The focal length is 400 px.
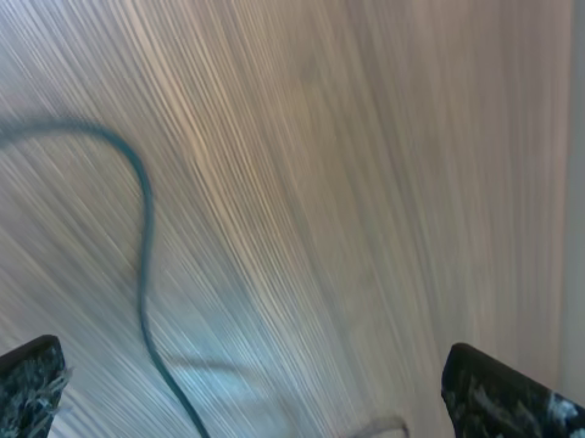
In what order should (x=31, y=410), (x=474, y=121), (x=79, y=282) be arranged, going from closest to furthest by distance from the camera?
1. (x=31, y=410)
2. (x=79, y=282)
3. (x=474, y=121)

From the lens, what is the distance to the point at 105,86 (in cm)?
18.4

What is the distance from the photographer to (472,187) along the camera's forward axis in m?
0.377

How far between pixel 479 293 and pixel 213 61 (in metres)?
0.372

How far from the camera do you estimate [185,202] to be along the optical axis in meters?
0.224

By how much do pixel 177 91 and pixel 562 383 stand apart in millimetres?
749

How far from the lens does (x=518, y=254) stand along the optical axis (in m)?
0.462

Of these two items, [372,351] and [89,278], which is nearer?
[89,278]

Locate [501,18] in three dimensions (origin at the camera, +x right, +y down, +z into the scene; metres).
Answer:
(0.168, -0.162, 0.333)

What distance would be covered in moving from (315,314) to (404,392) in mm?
176

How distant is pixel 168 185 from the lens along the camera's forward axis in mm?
215

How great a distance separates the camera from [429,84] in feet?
1.011

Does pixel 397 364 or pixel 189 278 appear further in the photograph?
pixel 397 364

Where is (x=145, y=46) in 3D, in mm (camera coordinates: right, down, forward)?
(-73, -86, 190)

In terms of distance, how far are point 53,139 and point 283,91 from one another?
0.427 feet

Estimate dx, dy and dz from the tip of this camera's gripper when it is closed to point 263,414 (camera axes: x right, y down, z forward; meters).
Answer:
(-0.014, 0.120, 0.214)

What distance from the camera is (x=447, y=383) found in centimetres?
9.8

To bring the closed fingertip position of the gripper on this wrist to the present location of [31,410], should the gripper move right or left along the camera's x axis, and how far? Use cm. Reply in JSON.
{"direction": "left", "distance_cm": 4.6}

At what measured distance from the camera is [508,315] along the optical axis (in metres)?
0.492

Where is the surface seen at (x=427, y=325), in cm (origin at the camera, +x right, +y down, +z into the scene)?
(13.2, 10.5, 40.1)

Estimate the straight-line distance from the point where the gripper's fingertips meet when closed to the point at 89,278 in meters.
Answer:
0.149

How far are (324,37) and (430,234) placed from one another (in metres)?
0.200

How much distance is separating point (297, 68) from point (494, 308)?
37.3cm

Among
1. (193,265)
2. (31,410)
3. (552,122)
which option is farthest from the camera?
(552,122)

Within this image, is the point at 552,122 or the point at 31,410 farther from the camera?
the point at 552,122

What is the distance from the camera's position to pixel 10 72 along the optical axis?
161mm

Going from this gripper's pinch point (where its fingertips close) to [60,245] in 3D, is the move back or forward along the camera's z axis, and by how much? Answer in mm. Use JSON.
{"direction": "forward", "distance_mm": 97}
